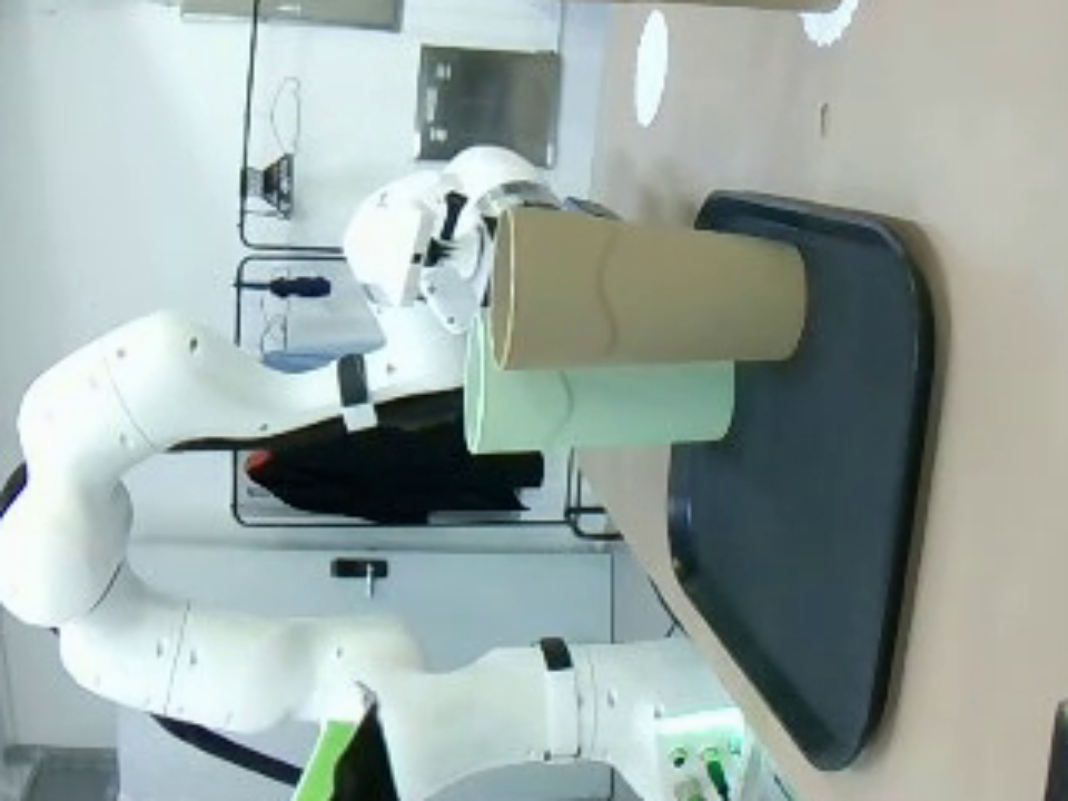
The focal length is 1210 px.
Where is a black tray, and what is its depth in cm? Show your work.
Location: (792, 512)
Opposite edges: (771, 702), (826, 208)
Size in the image = √((826 − 771)² + (702 − 208)²) = 497 px
Physical size ≈ 26.3 cm
Distance from the camera = focal length × physical size / size in the image = 1210 × 26.3 / 497 = 64.0 cm
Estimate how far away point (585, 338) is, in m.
0.60
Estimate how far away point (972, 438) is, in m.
0.47
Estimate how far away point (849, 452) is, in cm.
56.8
